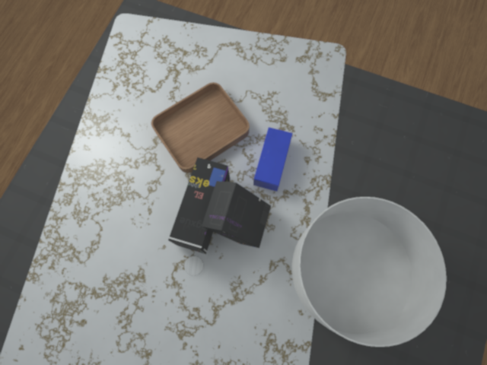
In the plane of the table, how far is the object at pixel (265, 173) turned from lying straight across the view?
74 degrees
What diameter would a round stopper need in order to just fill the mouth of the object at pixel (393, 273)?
143mm
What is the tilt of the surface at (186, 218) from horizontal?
0 degrees
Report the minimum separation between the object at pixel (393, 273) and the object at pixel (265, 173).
59mm
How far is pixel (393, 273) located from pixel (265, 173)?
194mm
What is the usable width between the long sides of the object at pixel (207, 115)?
84mm
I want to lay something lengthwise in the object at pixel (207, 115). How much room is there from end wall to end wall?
104mm
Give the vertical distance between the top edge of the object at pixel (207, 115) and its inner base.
15mm
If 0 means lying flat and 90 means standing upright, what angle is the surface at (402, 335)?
89 degrees
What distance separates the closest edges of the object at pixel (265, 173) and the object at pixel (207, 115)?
25mm
